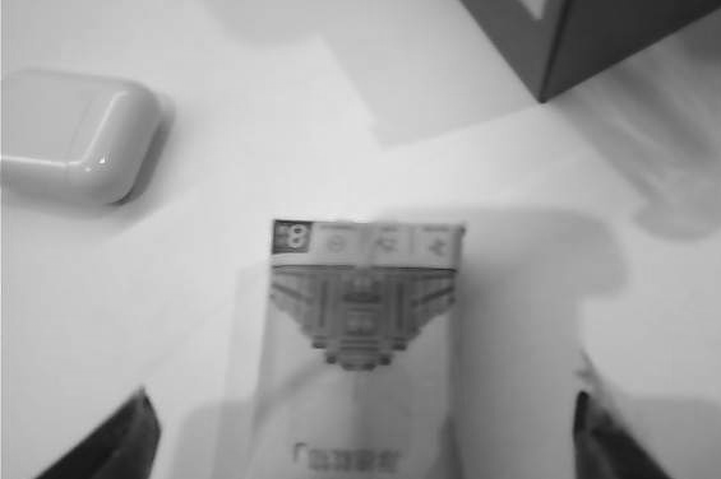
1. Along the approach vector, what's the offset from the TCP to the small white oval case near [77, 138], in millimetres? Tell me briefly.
100 millimeters in the pointing direction.
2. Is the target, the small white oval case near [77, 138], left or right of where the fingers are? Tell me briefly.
Left, I think.
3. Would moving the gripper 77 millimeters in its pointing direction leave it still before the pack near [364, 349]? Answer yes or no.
no
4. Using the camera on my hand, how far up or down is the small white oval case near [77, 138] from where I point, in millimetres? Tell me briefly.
About 4 millimeters up.
